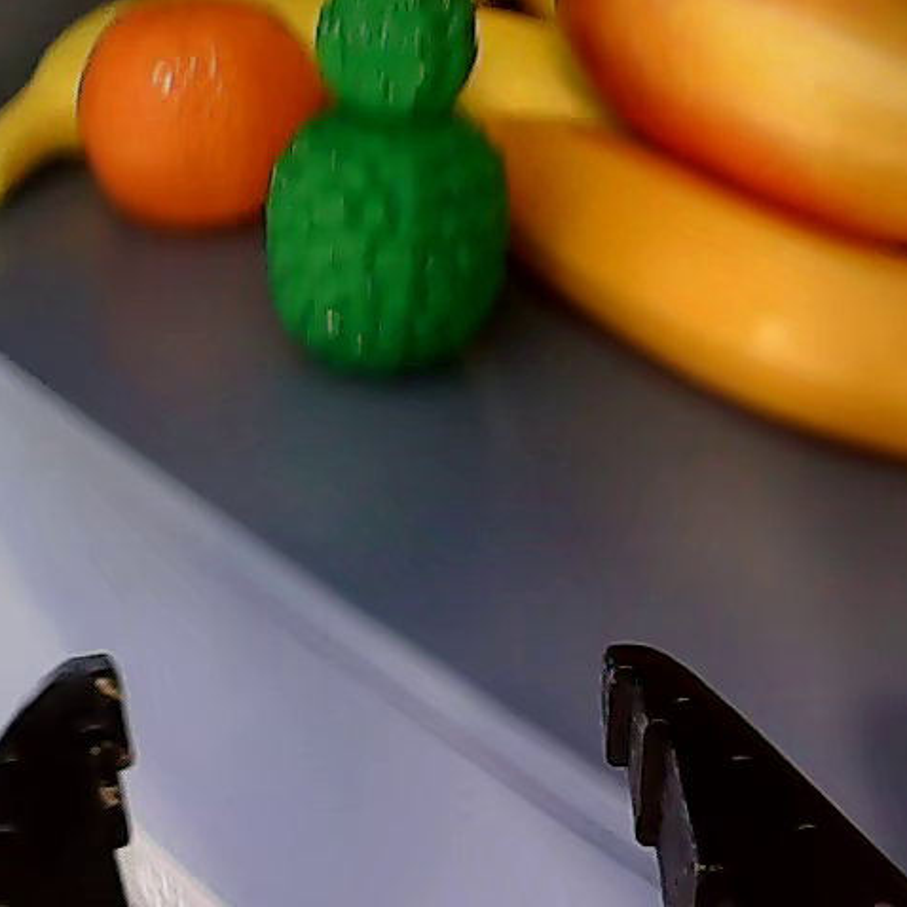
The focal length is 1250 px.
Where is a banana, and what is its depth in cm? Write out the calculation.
Position in the image: (887, 351)
Edges: (734, 398), (796, 223)
Apparent size = √((796 - 734)² + (398 - 223)²) = 186 px
Physical size ≈ 3.0 cm
Distance from the camera = focal length · physical size / apparent size = 1250 · 3.0 / 186 = 20.2 cm
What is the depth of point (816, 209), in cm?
20.0
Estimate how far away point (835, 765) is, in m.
0.15
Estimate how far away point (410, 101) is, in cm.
18.7
